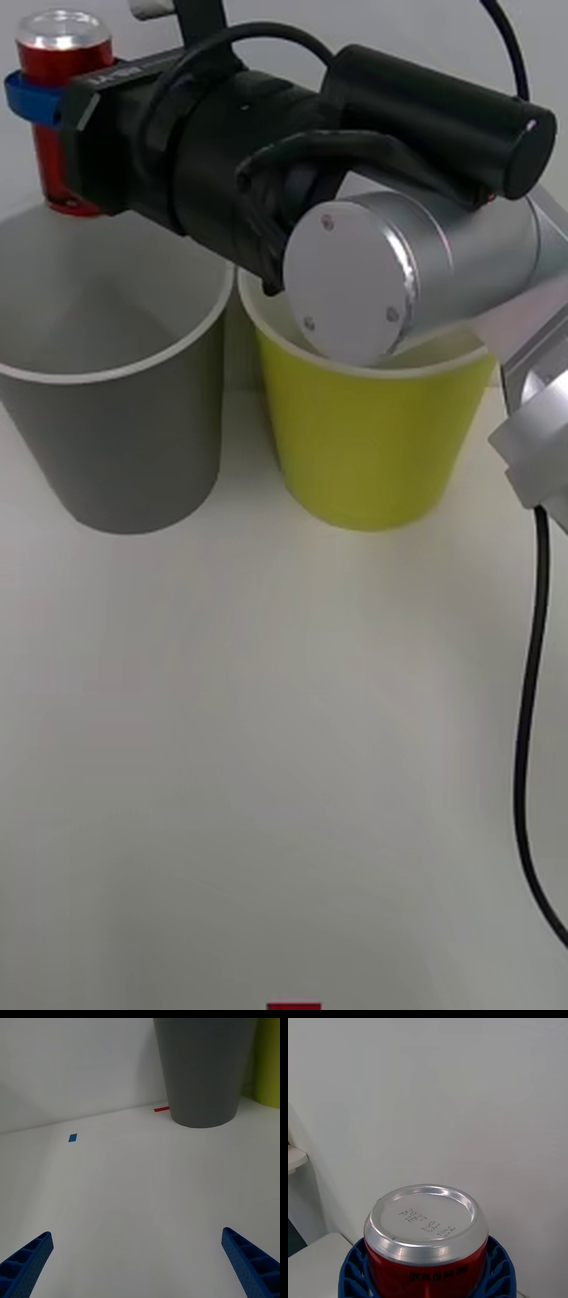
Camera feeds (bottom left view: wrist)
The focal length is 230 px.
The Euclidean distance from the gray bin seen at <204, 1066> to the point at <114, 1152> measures 24.3 cm.
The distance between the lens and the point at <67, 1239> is 33.2 cm.
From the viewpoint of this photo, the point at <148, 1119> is 59.5 cm away.
